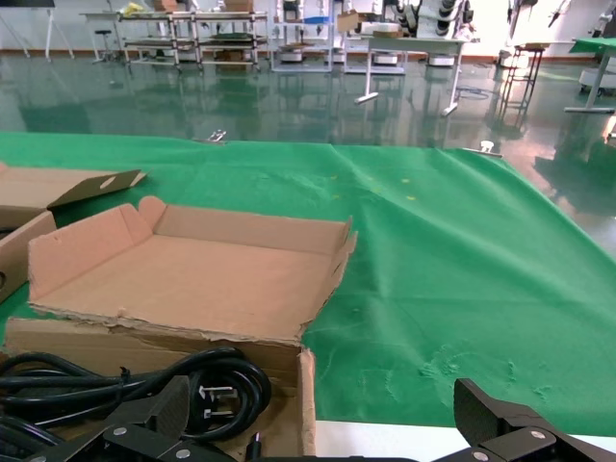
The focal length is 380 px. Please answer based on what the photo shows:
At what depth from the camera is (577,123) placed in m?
3.036

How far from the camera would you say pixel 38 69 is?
16.131 ft

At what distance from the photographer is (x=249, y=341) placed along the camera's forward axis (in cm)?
26.2

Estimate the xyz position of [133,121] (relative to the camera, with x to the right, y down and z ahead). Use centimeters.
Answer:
(-155.6, -97.9, 329.9)

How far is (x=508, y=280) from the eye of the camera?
38.3 centimetres

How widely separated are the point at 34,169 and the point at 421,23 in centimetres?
288.9

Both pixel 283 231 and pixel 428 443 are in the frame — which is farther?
pixel 283 231

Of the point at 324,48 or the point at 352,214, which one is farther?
the point at 324,48

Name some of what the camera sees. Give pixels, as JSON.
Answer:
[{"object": "cords", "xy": [193, 380]}]

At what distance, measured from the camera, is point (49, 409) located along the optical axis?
0.240m

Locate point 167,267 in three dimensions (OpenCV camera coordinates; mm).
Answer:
(-142, 34, 376)

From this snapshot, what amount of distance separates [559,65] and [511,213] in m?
5.388

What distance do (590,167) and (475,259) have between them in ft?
8.285

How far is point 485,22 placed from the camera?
4029mm

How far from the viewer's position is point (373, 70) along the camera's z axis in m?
4.281

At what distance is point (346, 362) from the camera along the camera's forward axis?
0.986 ft

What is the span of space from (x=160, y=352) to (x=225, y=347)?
58 mm

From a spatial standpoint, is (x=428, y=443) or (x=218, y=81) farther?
(x=218, y=81)
